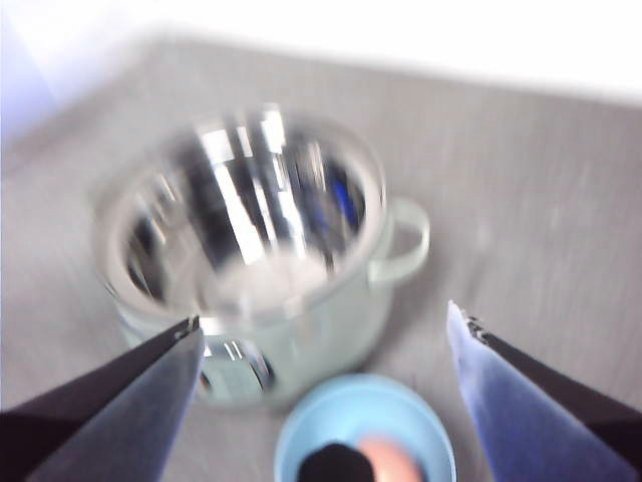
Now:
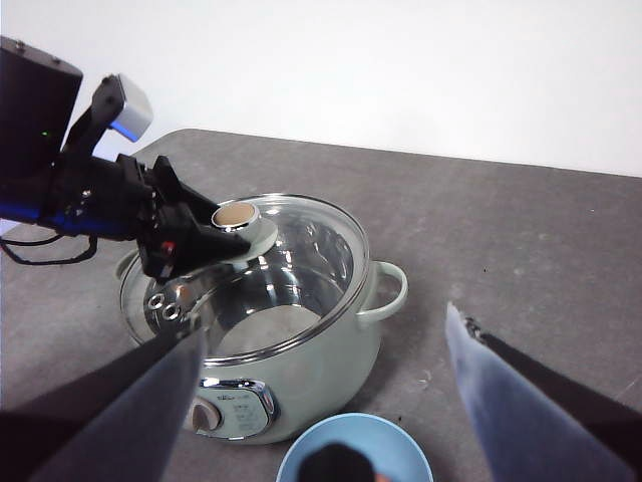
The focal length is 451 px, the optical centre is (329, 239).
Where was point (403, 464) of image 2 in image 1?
[420, 435]
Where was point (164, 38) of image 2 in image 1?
out of view
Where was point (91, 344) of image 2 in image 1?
[77, 287]
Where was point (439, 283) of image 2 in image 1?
[463, 224]
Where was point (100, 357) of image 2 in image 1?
[86, 302]
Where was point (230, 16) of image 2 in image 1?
out of view
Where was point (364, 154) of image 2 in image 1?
[379, 69]
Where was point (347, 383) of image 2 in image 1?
[356, 345]
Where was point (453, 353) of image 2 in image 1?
on the gripper
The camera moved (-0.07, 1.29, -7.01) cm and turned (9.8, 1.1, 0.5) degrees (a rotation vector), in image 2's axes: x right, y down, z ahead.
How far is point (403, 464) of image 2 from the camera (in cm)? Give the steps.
Match in image 1: (420, 435)
Lens distortion: small
With the camera's turn undone = (420, 435) rotated by (-9.8, -1.1, -0.5) degrees = (422, 533)
Parallax in y = 533 - 464 = 69 px
Pixels from centre = 533 - 239 = 294 px
Depth = (focal length * move down - pixels from centre * move ahead) / parallax = (451 * 1.29 - 294 * (-7.01)) / 69 = (581.79 - (-2060.94)) / 69 = 2642.73 / 69 = 38.3 cm
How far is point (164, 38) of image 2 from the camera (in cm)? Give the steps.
Match in image 1: out of view, so can't triangulate
Depth ≈ 93.9 cm
